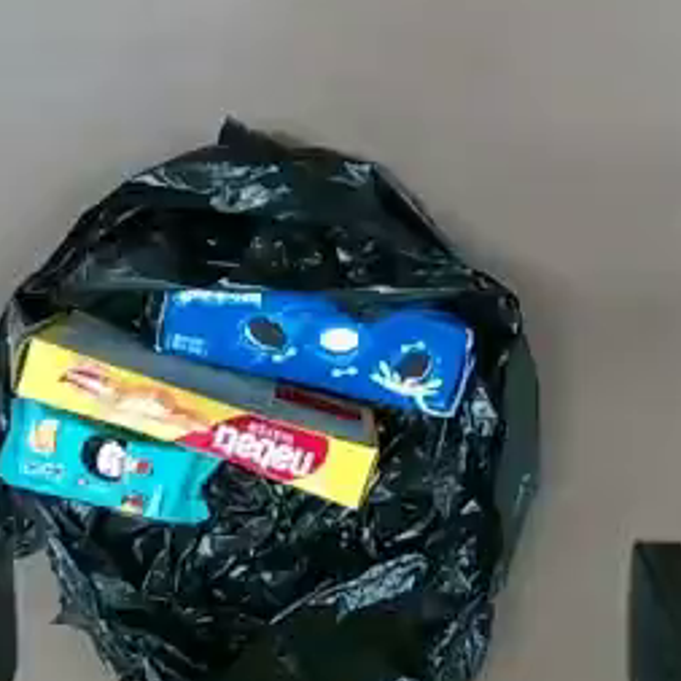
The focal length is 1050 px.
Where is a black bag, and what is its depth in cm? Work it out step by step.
Position in the image: (292, 623)
Edges: (43, 266), (490, 616)
Apparent size = √((490 − 43)² + (616 − 266)²) = 568 px
Physical size ≈ 33.7 cm
Distance = focal length × physical size ÷ apparent size = 1050 × 33.7 ÷ 568 = 62.3 cm
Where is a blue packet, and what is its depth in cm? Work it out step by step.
Position in the image: (407, 353)
Edges: (162, 302), (469, 371)
Apparent size = √((469 − 162)² + (371 − 302)²) = 315 px
Physical size ≈ 17.9 cm
Distance = focal length × physical size ÷ apparent size = 1050 × 17.9 ÷ 315 = 59.7 cm
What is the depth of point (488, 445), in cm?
62.7
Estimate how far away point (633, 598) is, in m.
0.142
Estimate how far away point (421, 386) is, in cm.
60.0
